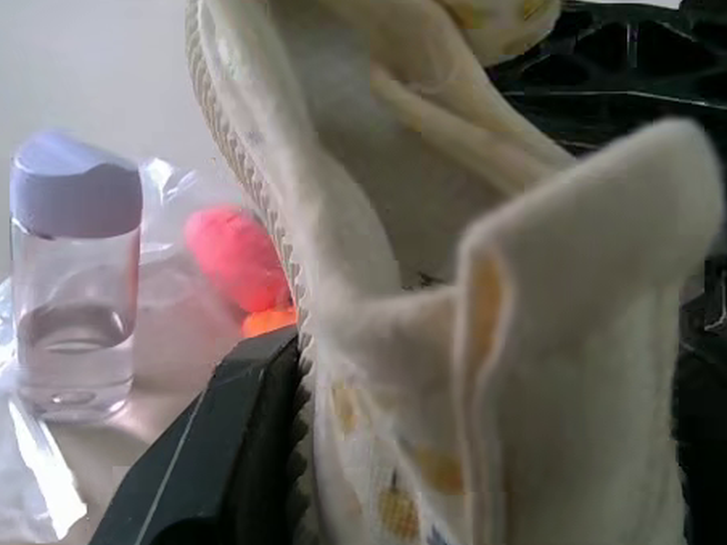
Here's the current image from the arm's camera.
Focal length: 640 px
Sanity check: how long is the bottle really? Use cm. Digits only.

13.0

